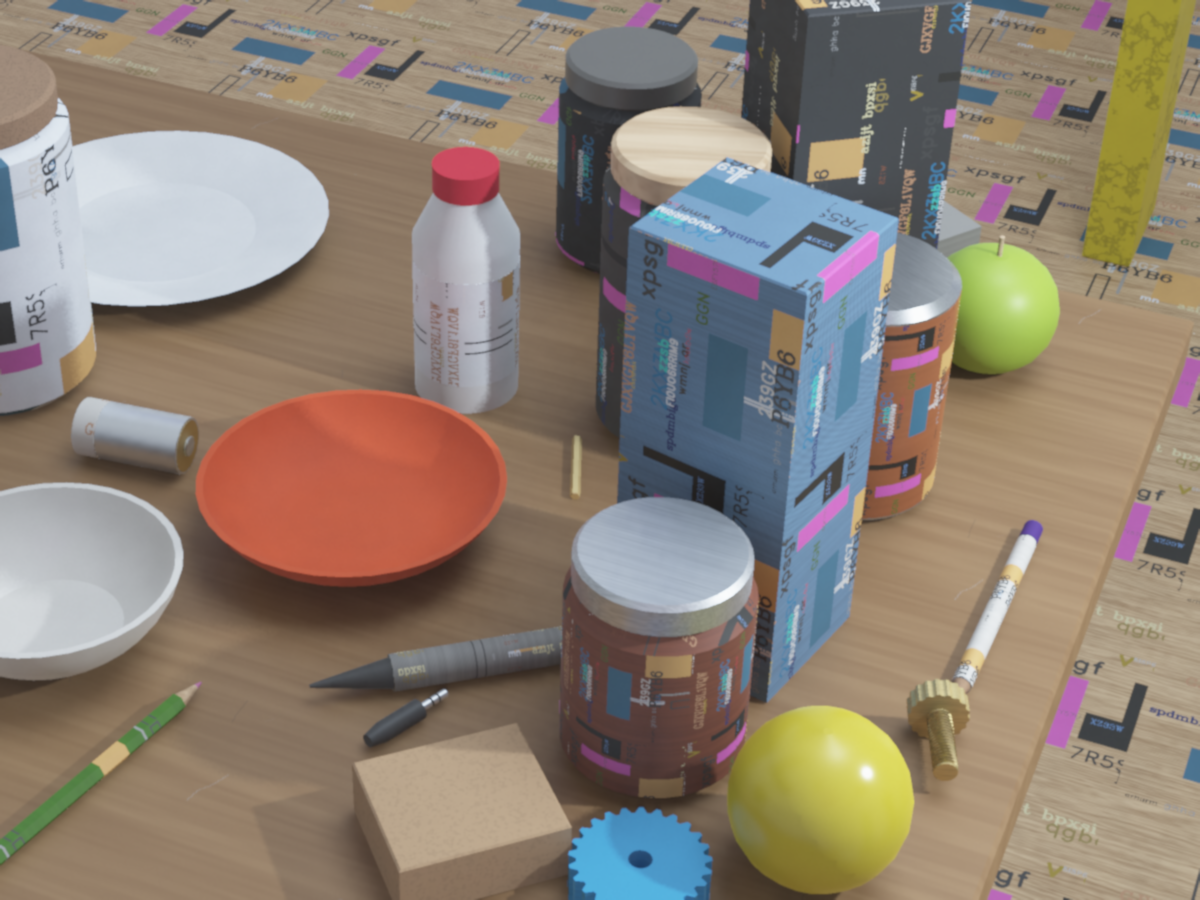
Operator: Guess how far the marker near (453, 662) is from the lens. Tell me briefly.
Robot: 0.914 metres.
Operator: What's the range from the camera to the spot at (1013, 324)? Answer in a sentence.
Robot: I'd estimate 1.075 metres.
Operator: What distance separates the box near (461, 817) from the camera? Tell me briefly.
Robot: Depth: 0.829 metres.
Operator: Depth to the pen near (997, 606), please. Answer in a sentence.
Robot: Its depth is about 0.959 metres.
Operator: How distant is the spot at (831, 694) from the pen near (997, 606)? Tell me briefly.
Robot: Straight line: 0.086 metres.
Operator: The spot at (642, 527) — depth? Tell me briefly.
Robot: Estimated at 0.852 metres.
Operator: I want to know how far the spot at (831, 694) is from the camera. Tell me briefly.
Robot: Around 0.925 metres.
